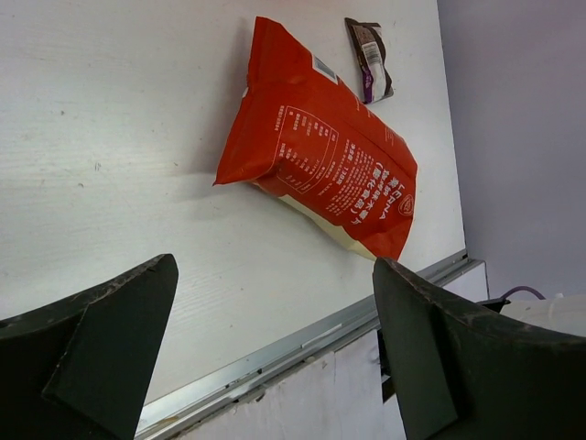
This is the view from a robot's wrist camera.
> What distance separates point column 429, row 234 from the camera? Report lengths in inches.
24.7
> Where along the depth axis is point column 274, row 264, counting from the camera? Report lengths in inches.
15.6
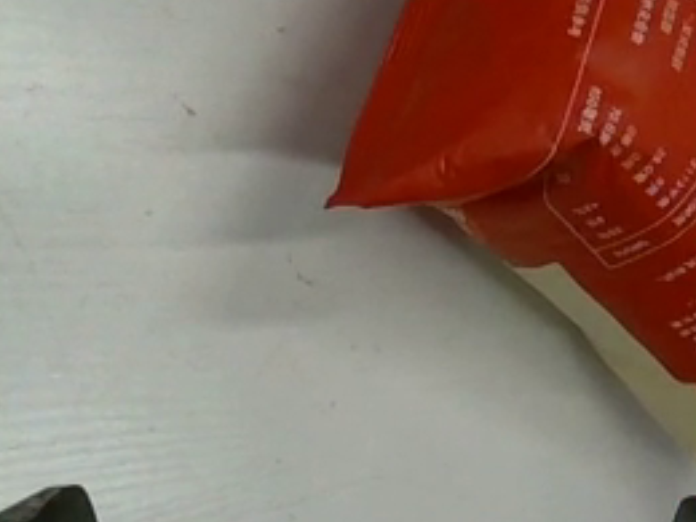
> What distance separates point column 622, row 54 from the camera? Report lengths in inches.
10.1
> Where along the depth axis is point column 625, row 432, counting from the camera? Report lengths in inches.
15.5
